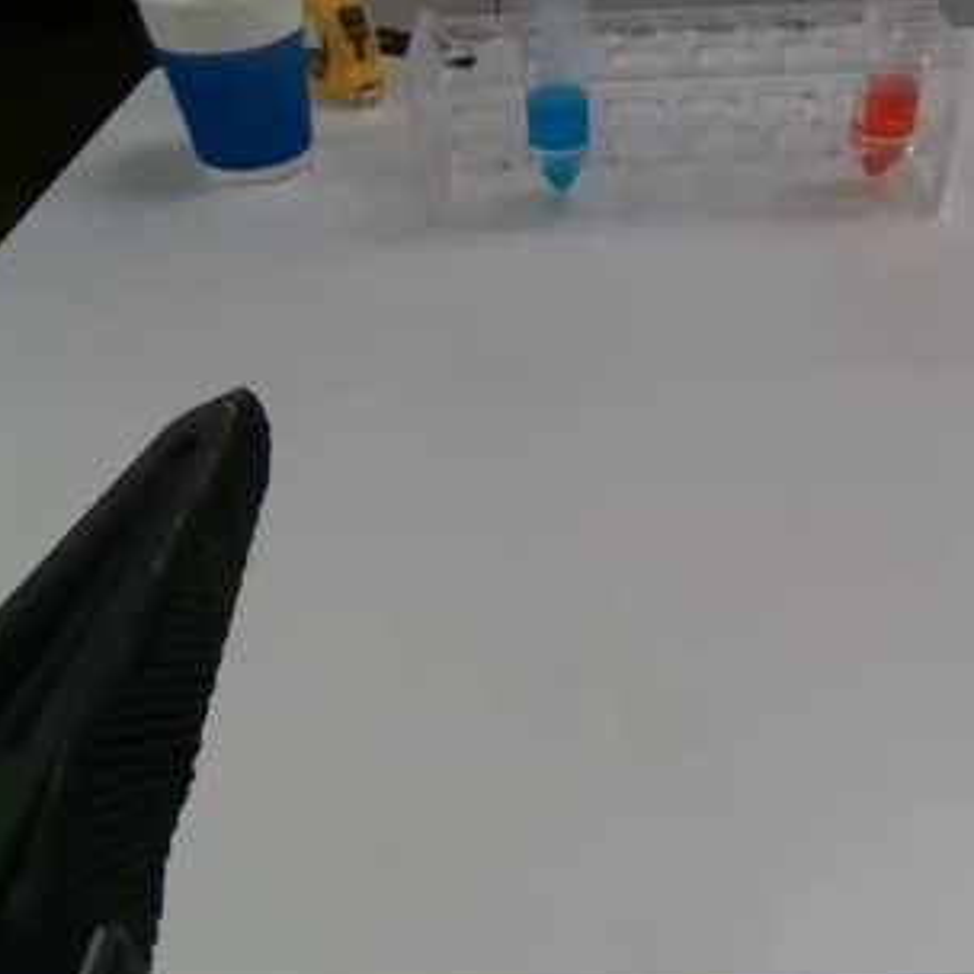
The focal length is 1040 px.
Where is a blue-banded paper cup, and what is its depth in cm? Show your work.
Location: (219, 4)
Edge pixels: (169, 72), (306, 65)
Span in pixels = sqrt((306 - 169)^2 + (72 - 65)^2) = 137 px
Physical span: about 6.3 cm
Distance = focal length * physical span / span in pixels = 1040 * 6.3 / 137 = 47.8 cm
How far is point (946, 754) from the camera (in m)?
0.25
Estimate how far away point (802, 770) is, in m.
0.25
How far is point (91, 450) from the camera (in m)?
0.36
